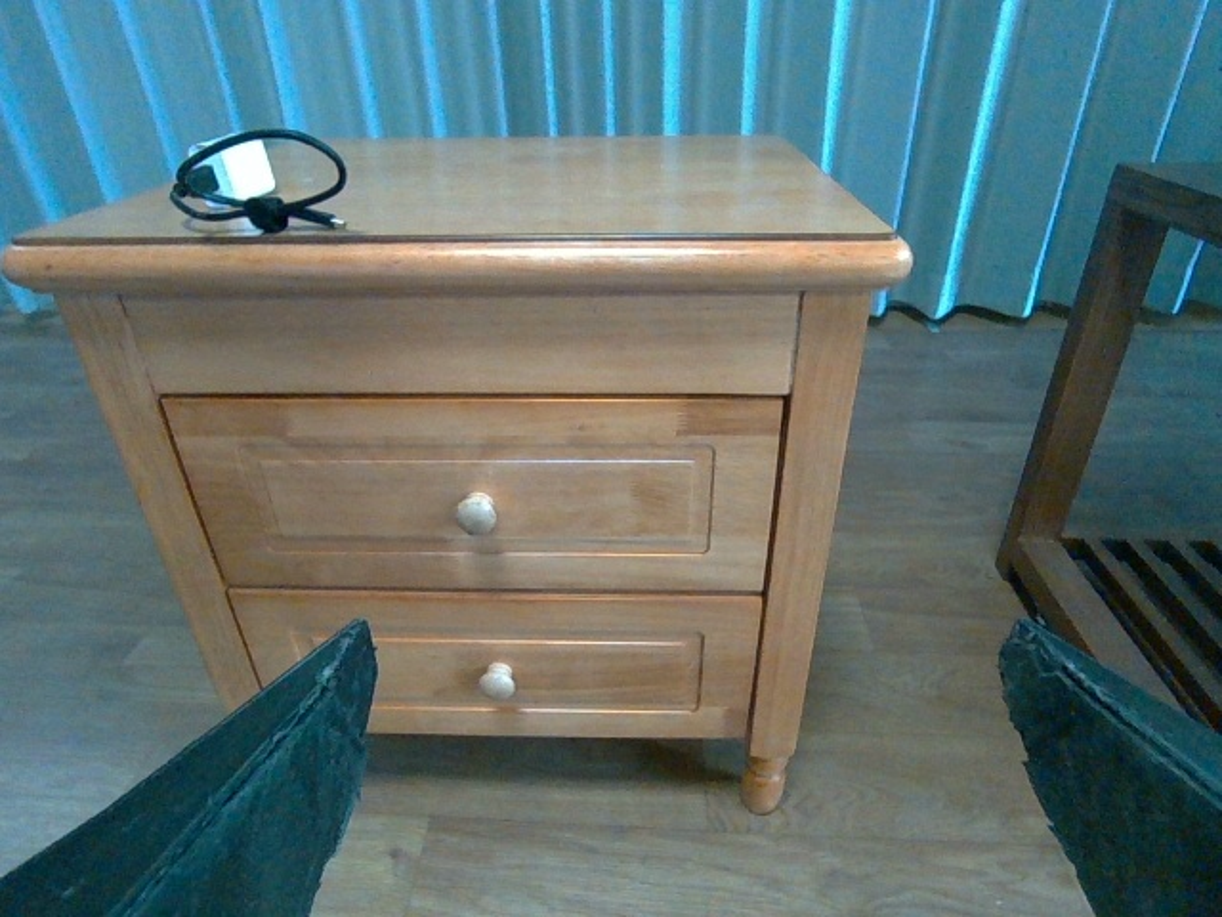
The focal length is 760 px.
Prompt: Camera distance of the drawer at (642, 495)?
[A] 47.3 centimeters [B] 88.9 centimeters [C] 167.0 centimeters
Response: [A] 47.3 centimeters

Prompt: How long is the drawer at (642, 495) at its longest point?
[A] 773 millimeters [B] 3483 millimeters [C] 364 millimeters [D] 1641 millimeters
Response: [C] 364 millimeters

